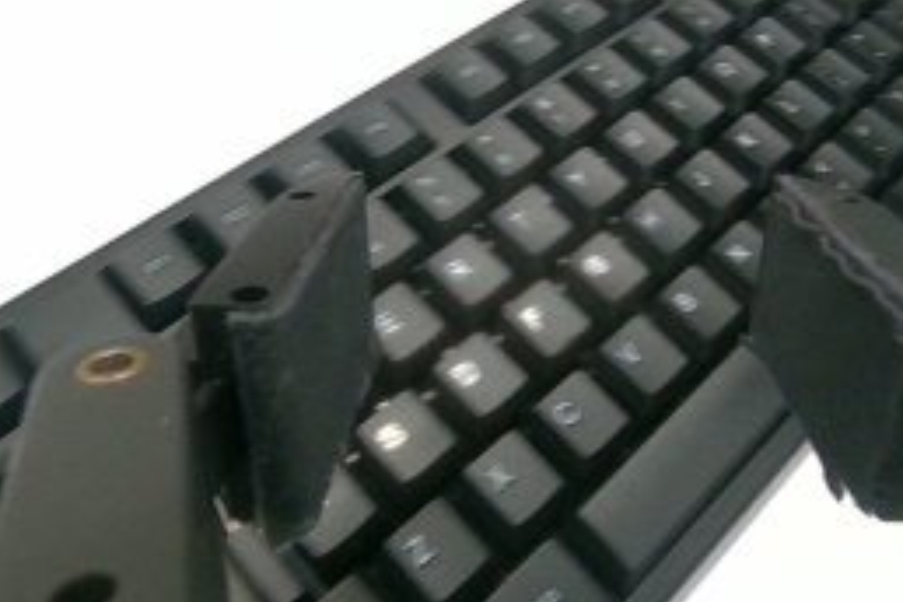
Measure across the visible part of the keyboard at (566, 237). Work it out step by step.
Actual size ≈ 13.1 cm
Edge pixels: (453, 44), (732, 522)
Apparent size = √((732 − 453)² + (522 − 44)²) = 553 px
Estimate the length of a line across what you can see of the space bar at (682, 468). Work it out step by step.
Actual size ≈ 1.6 cm
Edge pixels: (648, 438), (711, 494)
Apparent size = √((711 − 648)² + (494 − 438)²) = 84 px
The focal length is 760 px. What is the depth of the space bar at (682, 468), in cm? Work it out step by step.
Depth = focal length × actual size / apparent size = 760 × 1.6 / 84 = 14.5 cm
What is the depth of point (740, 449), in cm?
15.0
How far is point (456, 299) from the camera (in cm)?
15.5
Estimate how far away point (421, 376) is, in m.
0.15
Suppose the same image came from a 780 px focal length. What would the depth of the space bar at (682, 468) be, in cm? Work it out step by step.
Depth = focal length × actual size / apparent size = 780 × 1.6 / 84 = 14.9 cm
